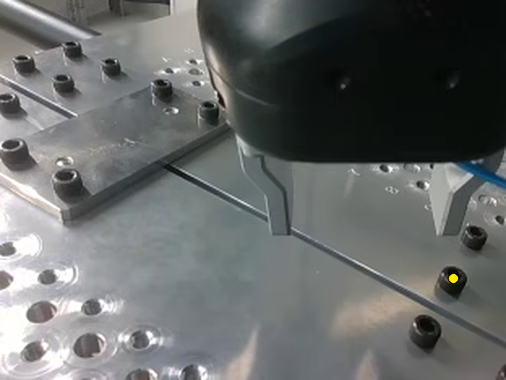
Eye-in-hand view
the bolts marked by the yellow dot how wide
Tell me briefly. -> 1.0 cm
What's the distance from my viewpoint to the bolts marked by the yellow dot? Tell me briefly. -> Somewhere near 19.1 cm.
